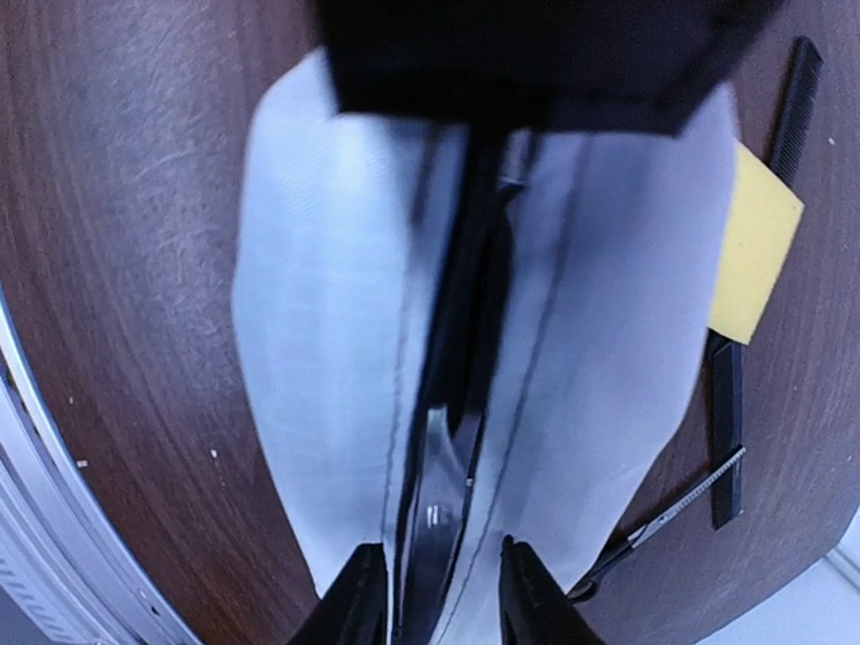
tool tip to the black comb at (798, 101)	25.9 cm.
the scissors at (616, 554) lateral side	Right.
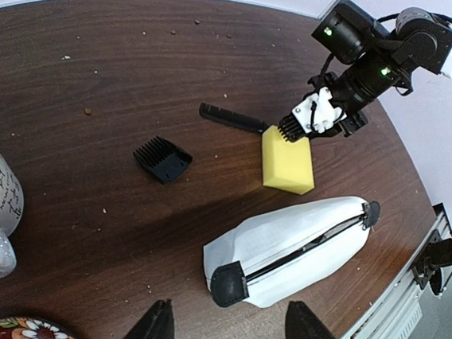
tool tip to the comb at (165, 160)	24.5 cm.
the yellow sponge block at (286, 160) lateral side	Right.
